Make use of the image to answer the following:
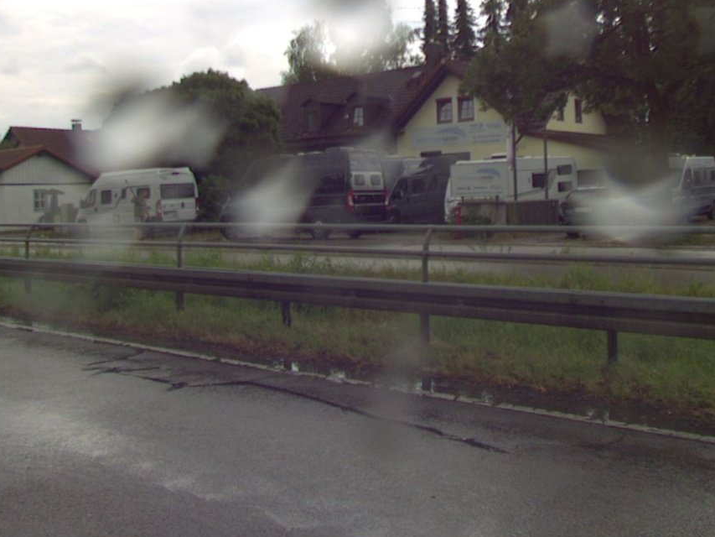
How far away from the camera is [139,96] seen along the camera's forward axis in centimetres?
3765

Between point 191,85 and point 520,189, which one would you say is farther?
point 191,85

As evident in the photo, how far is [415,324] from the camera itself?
9855 mm

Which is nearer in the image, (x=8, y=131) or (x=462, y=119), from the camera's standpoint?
(x=462, y=119)

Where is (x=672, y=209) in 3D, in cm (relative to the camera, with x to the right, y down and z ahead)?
(764, -141, 2055)

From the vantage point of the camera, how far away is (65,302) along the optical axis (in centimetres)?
1198

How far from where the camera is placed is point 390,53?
73830 millimetres

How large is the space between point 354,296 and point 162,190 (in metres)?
23.5

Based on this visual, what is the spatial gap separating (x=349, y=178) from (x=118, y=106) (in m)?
16.7

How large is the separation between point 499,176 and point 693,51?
25.5 ft

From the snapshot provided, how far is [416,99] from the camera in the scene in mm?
38150

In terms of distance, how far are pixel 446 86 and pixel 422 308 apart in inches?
1226

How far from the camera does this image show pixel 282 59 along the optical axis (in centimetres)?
7248

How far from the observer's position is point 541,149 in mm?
35439

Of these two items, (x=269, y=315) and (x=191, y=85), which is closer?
(x=269, y=315)

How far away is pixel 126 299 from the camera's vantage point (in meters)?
11.9

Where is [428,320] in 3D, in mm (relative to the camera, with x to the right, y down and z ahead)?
(728, 515, 8709)

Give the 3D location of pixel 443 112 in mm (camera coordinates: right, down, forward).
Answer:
(4135, -7336, 40210)

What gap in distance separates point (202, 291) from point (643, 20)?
15.6 metres

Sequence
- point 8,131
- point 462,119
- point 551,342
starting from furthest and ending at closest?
point 8,131 → point 462,119 → point 551,342

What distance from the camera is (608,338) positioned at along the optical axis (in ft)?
28.0

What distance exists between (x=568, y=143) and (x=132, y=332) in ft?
89.5

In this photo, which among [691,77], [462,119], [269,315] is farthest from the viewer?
[462,119]
